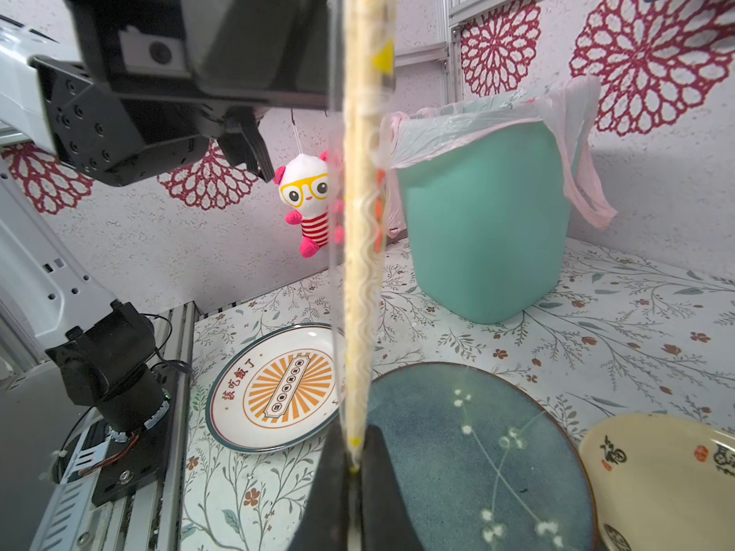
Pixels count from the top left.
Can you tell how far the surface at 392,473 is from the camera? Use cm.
7.6 centimetres
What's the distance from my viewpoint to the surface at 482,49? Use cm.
68.8 centimetres
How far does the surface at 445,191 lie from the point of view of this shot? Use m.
0.378 metres
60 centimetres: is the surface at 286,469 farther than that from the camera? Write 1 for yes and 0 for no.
0
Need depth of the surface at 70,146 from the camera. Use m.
0.192 metres
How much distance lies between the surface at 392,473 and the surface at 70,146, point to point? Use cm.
26.3 centimetres
